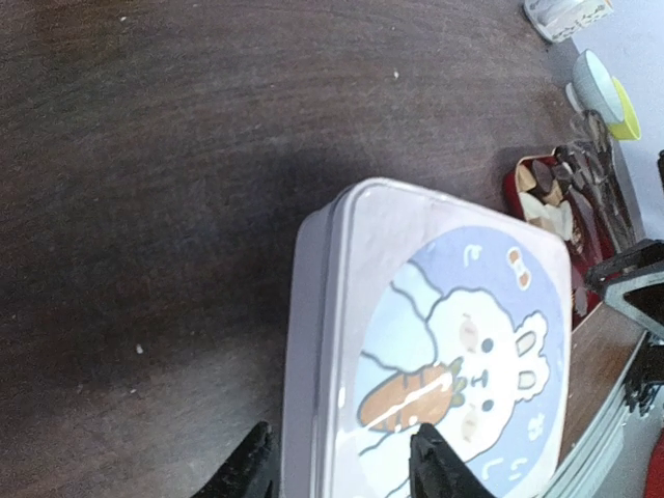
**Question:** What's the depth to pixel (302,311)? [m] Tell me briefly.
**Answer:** From the viewpoint of this photo, pixel (302,311) is 0.154 metres away.

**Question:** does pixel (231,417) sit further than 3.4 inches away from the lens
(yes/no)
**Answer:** Yes.

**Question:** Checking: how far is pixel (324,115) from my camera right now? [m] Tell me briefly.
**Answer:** Pixel (324,115) has a depth from the camera of 0.208 metres.

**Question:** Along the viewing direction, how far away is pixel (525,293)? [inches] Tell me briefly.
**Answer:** Pixel (525,293) appears at a camera distance of 7.1 inches.

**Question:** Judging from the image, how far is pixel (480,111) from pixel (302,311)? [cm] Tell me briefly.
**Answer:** The direct distance between pixel (480,111) and pixel (302,311) works out to 24.8 centimetres.

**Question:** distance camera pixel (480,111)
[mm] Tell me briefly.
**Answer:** Along the camera's viewing axis, pixel (480,111) is 281 millimetres out.

